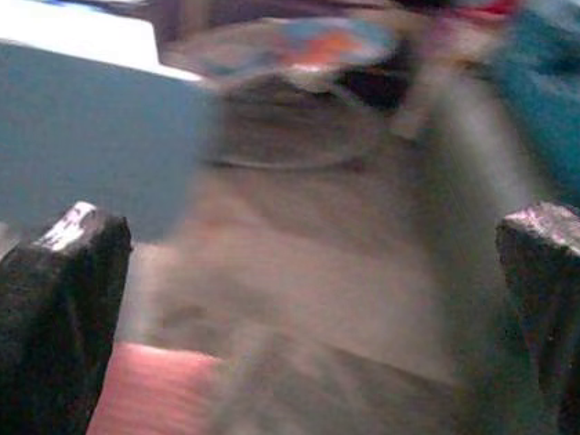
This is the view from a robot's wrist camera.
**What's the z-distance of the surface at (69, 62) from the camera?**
50.5cm

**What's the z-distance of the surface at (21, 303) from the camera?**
6.7cm

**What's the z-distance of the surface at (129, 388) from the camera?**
58.1cm

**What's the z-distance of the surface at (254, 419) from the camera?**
96.6cm

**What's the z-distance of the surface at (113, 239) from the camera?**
9.1cm

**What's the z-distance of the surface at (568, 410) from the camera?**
8.5cm

